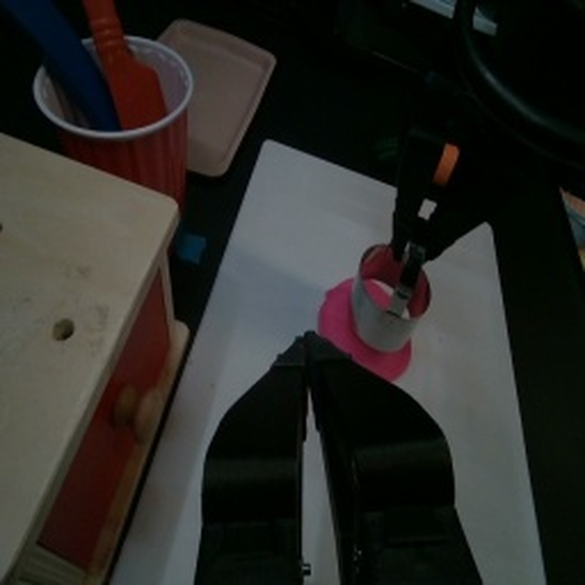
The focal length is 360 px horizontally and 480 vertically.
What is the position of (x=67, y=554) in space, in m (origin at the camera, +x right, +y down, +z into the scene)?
(-0.104, 0.090, 0.162)

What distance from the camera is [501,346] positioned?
12.18 inches

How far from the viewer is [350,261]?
324 mm

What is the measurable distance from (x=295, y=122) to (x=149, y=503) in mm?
323

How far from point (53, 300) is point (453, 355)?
28.0cm

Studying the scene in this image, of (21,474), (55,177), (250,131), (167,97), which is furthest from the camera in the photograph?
(250,131)

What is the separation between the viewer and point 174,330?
25.4 cm

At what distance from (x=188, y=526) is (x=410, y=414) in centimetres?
17.7

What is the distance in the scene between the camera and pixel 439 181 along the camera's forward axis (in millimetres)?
388

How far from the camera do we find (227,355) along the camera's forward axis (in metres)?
0.263

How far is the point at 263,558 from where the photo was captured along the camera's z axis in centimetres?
6.6

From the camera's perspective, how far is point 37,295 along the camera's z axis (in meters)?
0.151

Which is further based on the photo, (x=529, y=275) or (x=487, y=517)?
(x=529, y=275)

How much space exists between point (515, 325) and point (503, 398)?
0.065m

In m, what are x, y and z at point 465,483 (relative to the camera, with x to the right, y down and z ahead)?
(0.121, 0.100, 0.248)

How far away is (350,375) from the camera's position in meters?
0.103

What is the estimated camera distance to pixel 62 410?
133 millimetres

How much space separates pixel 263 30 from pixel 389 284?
1.265ft

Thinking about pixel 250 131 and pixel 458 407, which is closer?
pixel 458 407

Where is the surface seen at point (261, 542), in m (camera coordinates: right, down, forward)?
(-0.006, 0.036, 0.068)

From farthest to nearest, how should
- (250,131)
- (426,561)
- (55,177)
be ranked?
(250,131), (55,177), (426,561)

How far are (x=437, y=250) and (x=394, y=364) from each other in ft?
0.281
